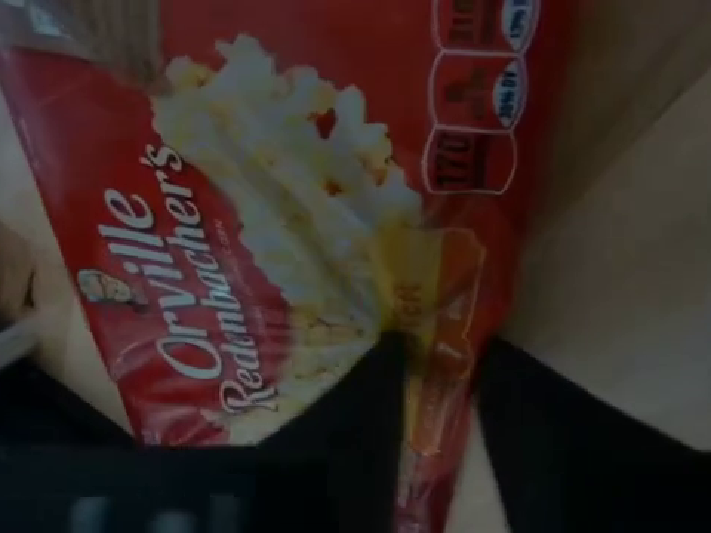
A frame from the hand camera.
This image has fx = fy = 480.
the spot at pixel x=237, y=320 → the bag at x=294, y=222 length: 1.2 inches
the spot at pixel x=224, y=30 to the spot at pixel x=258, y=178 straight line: 1.1 inches
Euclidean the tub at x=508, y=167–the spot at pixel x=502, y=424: Not visible
